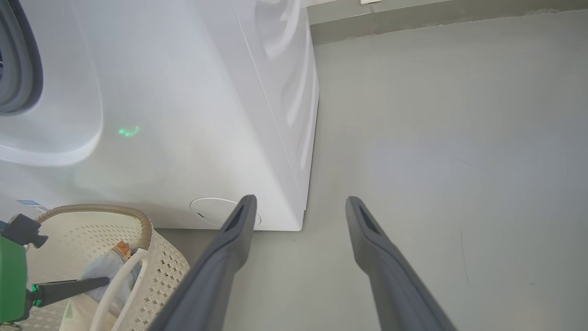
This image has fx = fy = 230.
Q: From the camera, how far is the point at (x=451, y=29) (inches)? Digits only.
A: 26.4
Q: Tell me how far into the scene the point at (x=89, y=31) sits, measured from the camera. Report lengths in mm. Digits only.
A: 136
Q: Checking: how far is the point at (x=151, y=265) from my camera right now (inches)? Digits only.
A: 11.0
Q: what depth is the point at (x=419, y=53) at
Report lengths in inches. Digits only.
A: 24.7
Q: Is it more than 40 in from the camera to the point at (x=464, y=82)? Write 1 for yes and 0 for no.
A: 0
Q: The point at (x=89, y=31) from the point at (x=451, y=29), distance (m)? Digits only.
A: 0.885
